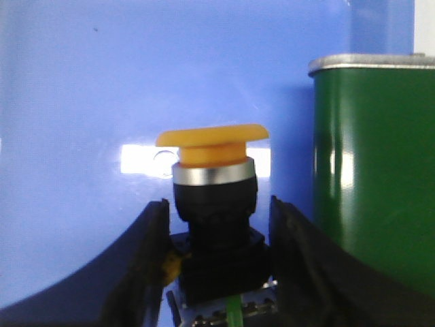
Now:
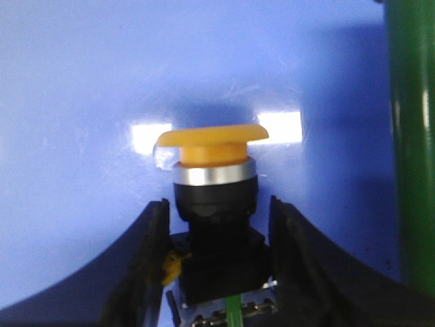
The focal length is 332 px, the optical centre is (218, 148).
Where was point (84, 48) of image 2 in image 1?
[109, 80]
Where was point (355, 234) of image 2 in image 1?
hidden
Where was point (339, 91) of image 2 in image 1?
[295, 132]
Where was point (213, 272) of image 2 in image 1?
moved
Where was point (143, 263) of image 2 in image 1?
on the gripper
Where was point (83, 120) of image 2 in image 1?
[100, 133]
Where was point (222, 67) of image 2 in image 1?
[211, 105]
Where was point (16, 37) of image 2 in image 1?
[58, 66]
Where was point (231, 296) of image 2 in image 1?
moved
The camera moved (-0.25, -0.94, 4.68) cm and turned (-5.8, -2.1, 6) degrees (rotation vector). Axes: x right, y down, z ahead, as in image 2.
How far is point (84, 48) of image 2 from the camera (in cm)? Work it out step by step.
In image 1: (109, 80)
Lens distortion: small
With the camera's turn undone = (109, 80) rotated by (5.8, 2.1, -6) degrees = (112, 57)
Shift in x = 112 − 84 = 28 px
Pixels from centre = 112 − 218 = -106 px
Depth = (focal length × move right − pixels from centre × move ahead) / shift = (332 × (-0.25) − (-106) × 4.68) / 28 = (-83 − (-496.08)) / 28 = 413.08 / 28 = 14.8 cm
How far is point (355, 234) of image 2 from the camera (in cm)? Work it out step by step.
In image 1: hidden, so can't triangulate
Depth ≈ 15.1 cm
